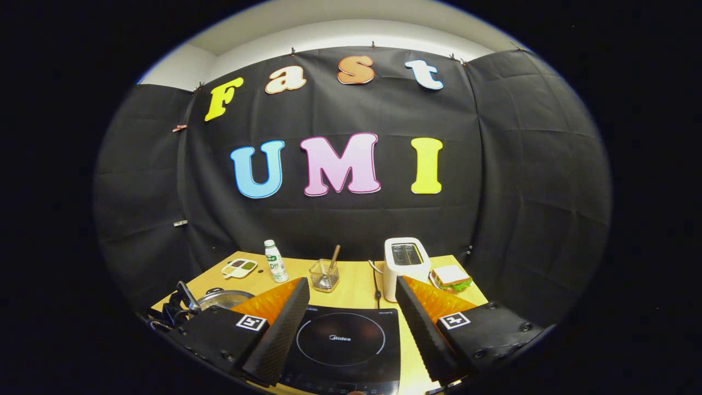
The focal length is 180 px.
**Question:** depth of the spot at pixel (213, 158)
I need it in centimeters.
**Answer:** 77.3

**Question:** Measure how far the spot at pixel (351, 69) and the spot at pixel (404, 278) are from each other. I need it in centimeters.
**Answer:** 109.9

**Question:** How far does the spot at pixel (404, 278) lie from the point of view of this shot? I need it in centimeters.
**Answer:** 13.2

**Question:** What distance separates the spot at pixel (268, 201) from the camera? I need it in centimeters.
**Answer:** 87.6

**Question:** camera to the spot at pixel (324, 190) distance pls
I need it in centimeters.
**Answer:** 86.4

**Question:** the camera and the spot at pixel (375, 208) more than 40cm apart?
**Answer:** yep

